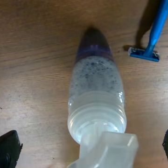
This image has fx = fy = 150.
1. gripper axis vs the bottle located at x=95, y=88: inside 1.2 centimetres?
No
